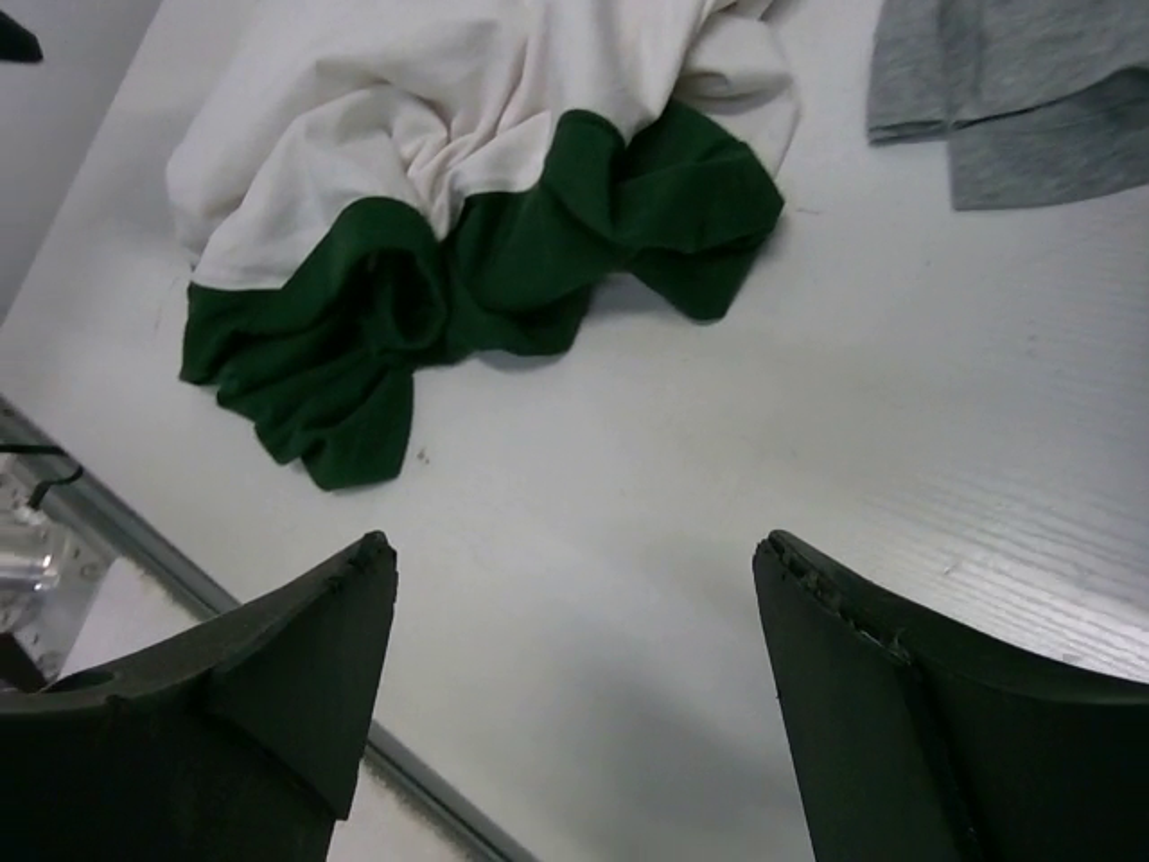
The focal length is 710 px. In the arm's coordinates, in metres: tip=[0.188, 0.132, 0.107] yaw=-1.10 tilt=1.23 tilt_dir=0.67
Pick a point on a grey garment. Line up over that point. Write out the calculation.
Grey garment: at (1034, 85)
Spot straight below the gripper: (750, 598)
Error right in the picture ≈ 0.116 m
Error up in the picture ≈ 0.149 m
Picture right, in the arm's axes = (cos(yaw), sin(yaw)) = (cos(-1.10), sin(-1.10)) = (0.454, -0.891)
Picture up, in the arm's axes = (-sin(yaw), cos(yaw)) = (0.891, 0.454)
Move = error right × picture right + error up × picture up = 0.116 × (0.454, -0.891) + 0.149 × (0.891, 0.454) = (0.185, -0.036) m
Goal = tip + move = (0.188, 0.132) + (0.185, -0.036) = (0.373, 0.096) m
Distance to move = √(0.185² + (-0.036)²) = 0.188 m
Lined up before the move (within 0.02 m)? 0.188 ≥ 0.02, so no
